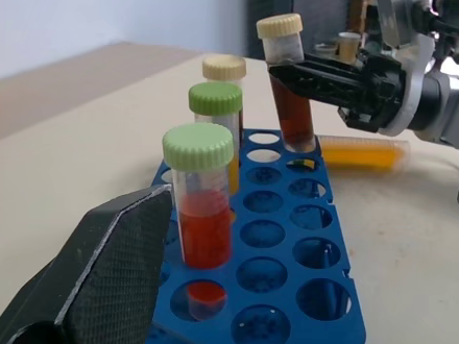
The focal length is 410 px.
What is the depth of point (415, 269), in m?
0.291
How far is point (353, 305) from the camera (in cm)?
20.4
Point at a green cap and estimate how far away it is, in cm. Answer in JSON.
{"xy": [193, 146], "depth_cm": 19.1}
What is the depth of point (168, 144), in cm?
19.2
